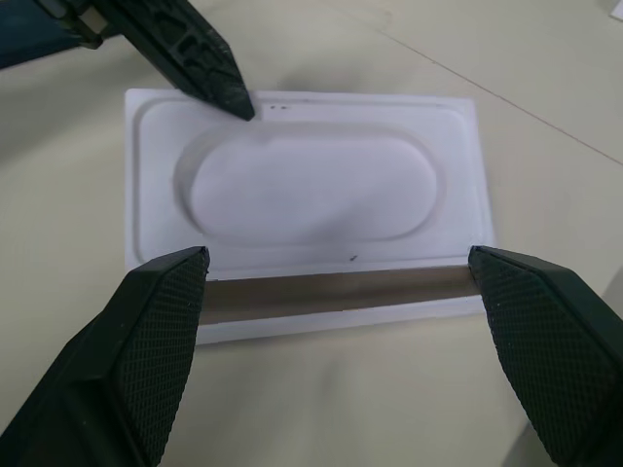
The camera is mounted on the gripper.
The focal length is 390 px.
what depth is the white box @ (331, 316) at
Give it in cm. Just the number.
16.7
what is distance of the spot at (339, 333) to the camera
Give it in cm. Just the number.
16.8
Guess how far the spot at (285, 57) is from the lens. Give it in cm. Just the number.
29.1
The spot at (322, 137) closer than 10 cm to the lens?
nope
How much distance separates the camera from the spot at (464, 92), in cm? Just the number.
29.1
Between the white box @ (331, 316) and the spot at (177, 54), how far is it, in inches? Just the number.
4.9
